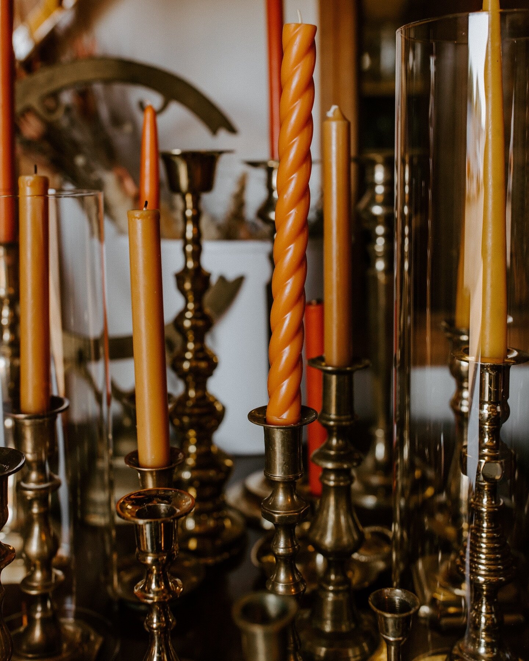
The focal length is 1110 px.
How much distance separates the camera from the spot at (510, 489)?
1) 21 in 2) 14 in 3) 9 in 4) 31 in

4)

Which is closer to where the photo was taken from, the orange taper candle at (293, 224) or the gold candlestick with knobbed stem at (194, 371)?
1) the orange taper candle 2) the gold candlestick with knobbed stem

1)

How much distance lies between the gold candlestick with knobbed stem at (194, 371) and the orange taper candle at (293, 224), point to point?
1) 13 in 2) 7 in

1)

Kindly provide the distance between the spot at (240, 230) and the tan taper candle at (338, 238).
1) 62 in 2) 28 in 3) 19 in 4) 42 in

3)

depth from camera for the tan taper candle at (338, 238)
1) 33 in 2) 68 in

1)

